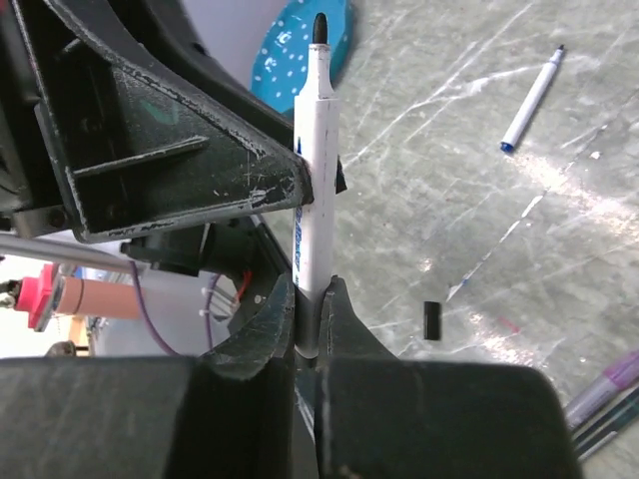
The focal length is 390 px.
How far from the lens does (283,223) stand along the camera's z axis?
1.623 feet

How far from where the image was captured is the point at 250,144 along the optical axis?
0.110 metres

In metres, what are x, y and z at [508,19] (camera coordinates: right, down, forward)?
(0.157, -0.189, 0.336)

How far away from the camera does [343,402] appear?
0.104 ft

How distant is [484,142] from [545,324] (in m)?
0.153

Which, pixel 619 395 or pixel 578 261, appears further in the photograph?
pixel 578 261

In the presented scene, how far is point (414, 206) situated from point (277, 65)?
350mm

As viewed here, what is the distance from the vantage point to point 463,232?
0.319 meters

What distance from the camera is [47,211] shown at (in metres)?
0.130

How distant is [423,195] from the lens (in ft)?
1.165

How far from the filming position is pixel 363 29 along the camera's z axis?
47.2cm

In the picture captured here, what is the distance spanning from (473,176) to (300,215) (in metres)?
0.248

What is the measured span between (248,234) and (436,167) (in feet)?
0.866

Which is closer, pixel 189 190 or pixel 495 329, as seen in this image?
pixel 189 190

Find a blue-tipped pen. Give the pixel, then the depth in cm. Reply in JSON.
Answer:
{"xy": [529, 100], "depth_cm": 30.0}

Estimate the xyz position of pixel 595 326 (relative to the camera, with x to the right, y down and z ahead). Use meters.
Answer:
(0.167, 0.056, 0.242)

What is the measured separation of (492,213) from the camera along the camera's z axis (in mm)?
306

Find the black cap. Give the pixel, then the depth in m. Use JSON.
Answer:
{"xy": [431, 320], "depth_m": 0.315}

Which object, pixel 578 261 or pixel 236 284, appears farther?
pixel 236 284
